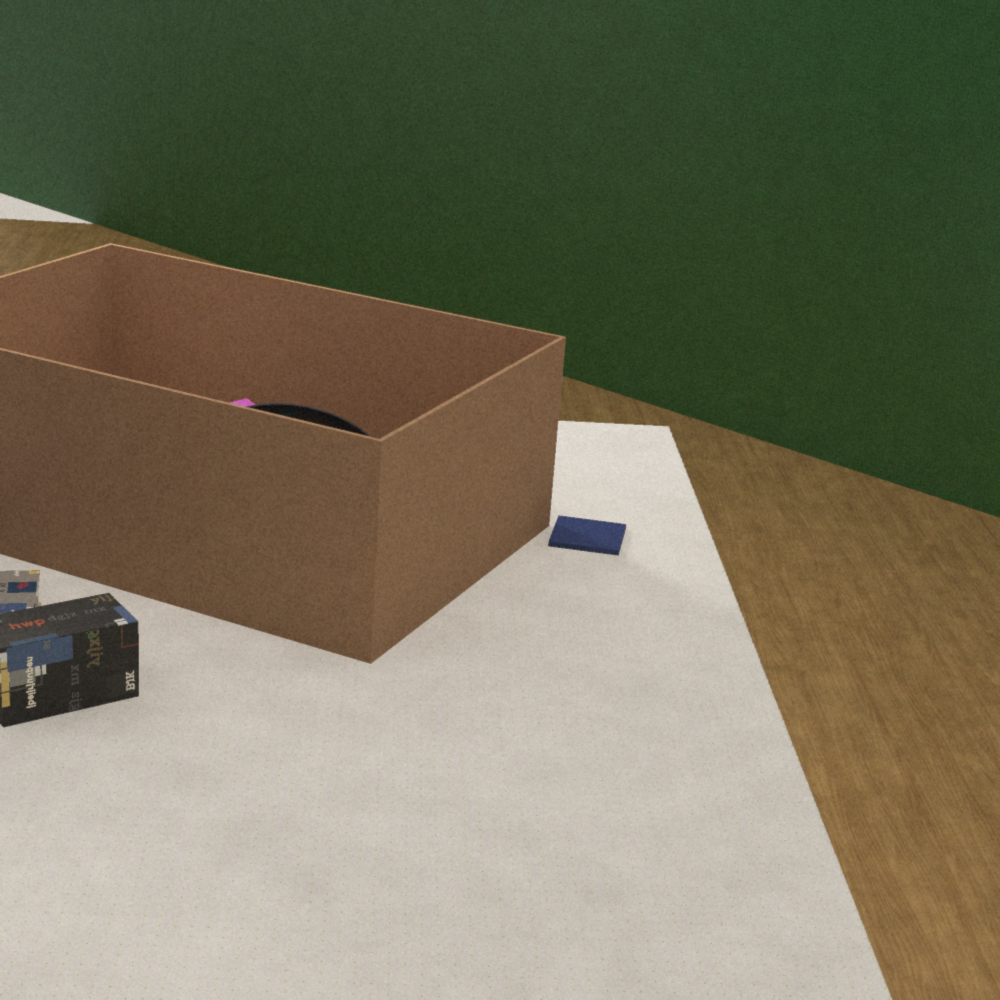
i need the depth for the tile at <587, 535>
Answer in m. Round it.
2.0 meters.

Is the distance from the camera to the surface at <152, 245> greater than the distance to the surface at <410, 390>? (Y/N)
Y.

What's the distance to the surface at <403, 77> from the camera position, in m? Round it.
5.3 meters.

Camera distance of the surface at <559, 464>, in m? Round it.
2.2 meters.

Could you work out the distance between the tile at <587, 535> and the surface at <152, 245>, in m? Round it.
4.5 meters.

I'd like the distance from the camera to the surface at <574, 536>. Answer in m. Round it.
1.9 meters.

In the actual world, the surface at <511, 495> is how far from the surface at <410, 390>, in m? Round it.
0.2 meters.

